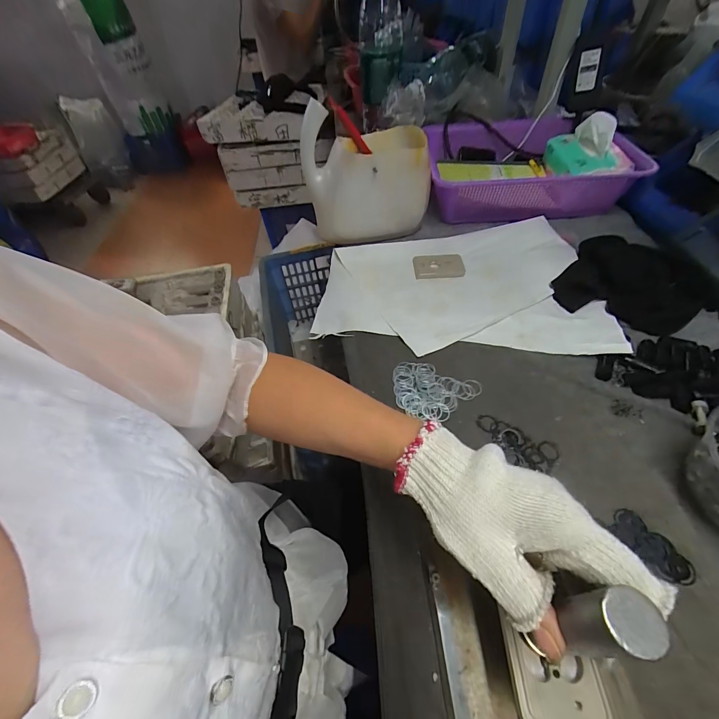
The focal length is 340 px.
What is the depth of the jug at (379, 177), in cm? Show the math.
Edges: (324, 107), (324, 240)
Real size ≈ 22.3 cm
Size in the image = 240 - 107 = 133 px
Depth = focal length × real size / size in the image = 340 × 22.3 / 133 = 57.0 cm
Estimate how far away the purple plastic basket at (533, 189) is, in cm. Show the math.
Edges: (432, 183), (656, 162)
Real size ≈ 43.3 cm
Size in the image = √((656 - 432)² + (183 - 162)²) = 225 px
Depth = focal length × real size / size in the image = 340 × 43.3 / 225 = 65.4 cm
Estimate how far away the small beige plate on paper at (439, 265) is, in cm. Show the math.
Edges: (413, 268), (464, 265)
Real size ≈ 8.2 cm
Size in the image = √((464 - 413)² + (268 - 265)²) = 51 px
Depth = focal length × real size / size in the image = 340 × 8.2 / 51 = 54.7 cm
